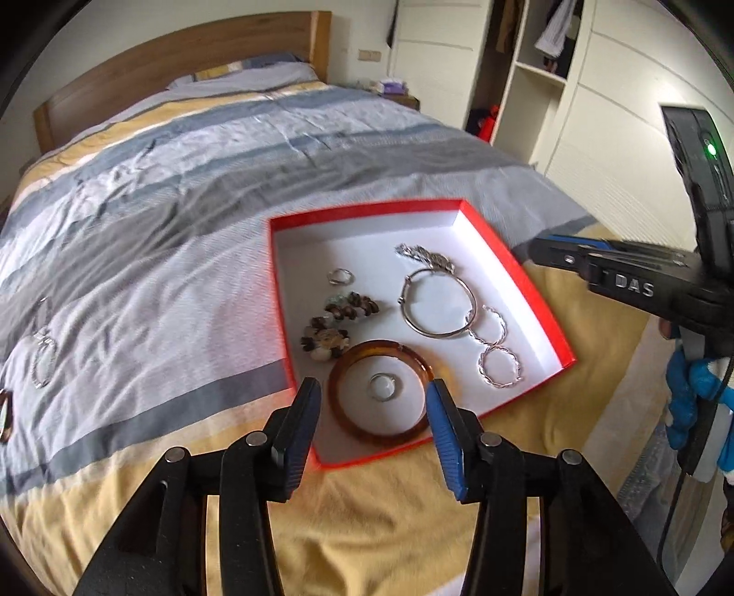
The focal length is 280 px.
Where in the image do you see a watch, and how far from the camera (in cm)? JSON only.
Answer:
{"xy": [427, 257], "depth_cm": 26.8}

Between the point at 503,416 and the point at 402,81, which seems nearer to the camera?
the point at 503,416

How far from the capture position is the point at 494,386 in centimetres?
20.4

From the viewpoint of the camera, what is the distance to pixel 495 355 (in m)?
0.220

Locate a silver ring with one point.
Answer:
(383, 386)

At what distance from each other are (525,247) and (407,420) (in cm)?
24.9

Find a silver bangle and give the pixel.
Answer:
(436, 305)

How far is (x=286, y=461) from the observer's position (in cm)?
6.8

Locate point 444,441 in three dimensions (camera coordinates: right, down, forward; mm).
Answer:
(22, 40, 80)

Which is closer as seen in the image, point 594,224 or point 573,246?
point 573,246

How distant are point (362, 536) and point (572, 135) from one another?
4.476 feet

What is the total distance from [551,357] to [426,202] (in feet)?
0.631

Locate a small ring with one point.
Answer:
[341, 276]

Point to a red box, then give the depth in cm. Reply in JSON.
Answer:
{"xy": [367, 211], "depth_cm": 26.1}

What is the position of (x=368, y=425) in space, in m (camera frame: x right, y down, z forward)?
(-0.003, 0.075, 0.176)

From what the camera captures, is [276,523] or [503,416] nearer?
[276,523]

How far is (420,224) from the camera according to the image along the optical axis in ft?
0.960

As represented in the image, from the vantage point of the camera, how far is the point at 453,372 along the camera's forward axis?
8.18 inches

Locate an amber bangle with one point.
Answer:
(349, 422)

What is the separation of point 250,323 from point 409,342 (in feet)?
0.415

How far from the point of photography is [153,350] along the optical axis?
18.1cm

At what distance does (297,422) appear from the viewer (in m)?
0.083

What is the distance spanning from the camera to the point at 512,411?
189mm
